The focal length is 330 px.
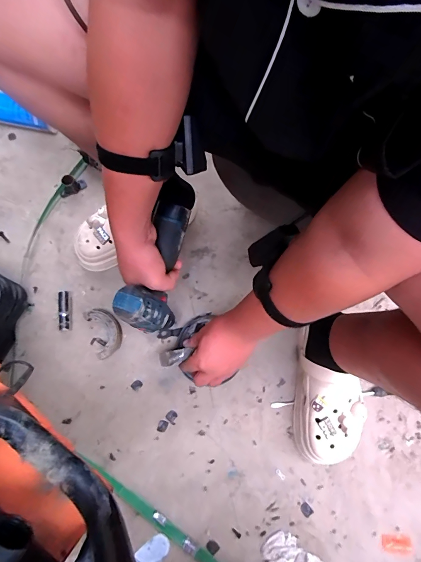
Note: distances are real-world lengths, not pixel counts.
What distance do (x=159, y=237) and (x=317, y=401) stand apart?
1.241 feet

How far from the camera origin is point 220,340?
48.3cm

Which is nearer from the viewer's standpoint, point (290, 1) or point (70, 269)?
point (290, 1)

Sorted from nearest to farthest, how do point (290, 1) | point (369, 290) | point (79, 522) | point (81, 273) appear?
1. point (290, 1)
2. point (369, 290)
3. point (79, 522)
4. point (81, 273)

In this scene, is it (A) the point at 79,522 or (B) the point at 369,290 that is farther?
(A) the point at 79,522

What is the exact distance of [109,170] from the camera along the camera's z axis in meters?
0.349

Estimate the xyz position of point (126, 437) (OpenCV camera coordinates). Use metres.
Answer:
(-0.154, 0.286, 0.607)

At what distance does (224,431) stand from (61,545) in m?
0.305

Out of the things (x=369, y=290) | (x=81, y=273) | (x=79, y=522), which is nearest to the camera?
(x=369, y=290)

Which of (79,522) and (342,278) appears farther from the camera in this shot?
(79,522)

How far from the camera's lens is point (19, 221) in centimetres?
72.5

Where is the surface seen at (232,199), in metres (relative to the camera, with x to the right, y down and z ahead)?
(0.050, -0.189, 0.752)

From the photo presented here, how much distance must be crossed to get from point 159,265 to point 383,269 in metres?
0.281

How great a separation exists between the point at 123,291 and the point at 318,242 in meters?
0.258

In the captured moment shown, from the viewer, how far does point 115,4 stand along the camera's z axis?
0.797 ft

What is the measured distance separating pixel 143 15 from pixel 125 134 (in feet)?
0.314

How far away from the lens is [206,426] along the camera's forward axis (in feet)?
1.998

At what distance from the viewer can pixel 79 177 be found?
0.755 m

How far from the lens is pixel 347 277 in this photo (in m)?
0.280

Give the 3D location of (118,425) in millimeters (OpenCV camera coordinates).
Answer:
(-170, 267, 614)

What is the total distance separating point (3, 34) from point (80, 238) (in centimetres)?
39.0

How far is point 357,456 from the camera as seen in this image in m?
0.607

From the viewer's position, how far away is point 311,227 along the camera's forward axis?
319mm
